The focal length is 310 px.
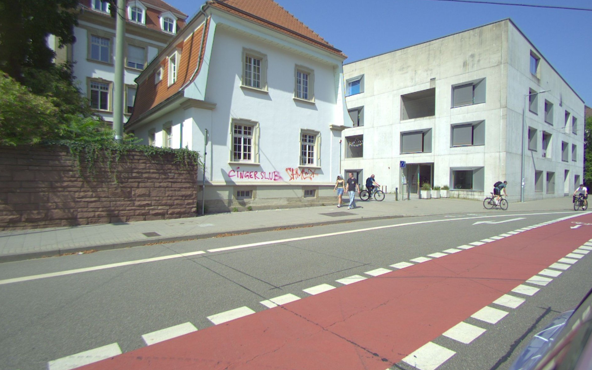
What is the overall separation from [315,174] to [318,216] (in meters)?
4.51

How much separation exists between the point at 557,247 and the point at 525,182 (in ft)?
72.6

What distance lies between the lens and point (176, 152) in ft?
35.9

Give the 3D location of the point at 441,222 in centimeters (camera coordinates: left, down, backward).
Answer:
(-549, 134, -1192)

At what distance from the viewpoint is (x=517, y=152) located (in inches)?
991

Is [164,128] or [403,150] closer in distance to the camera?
[164,128]

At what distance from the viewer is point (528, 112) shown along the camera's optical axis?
26.6 m

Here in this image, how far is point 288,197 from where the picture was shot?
1531 cm

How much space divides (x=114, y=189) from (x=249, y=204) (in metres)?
5.45

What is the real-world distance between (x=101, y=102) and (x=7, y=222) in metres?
29.8

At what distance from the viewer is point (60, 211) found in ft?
29.4

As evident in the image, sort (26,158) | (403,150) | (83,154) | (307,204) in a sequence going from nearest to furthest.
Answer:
(26,158) → (83,154) → (307,204) → (403,150)

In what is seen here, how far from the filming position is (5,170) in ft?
26.8

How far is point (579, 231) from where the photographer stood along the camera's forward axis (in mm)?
9727

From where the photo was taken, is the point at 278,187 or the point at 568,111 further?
the point at 568,111

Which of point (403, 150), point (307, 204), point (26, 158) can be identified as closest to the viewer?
point (26, 158)

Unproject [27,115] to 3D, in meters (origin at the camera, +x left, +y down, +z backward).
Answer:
(7.60, -1.90, -8.76)

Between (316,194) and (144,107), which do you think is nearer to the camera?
(316,194)

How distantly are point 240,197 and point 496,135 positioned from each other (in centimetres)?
2143

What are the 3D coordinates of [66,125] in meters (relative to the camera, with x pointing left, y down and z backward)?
(7.60, -1.90, -10.29)

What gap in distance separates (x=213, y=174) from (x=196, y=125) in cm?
203

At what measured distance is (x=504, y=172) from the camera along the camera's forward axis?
79.0 feet

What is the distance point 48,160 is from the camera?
8.75 m
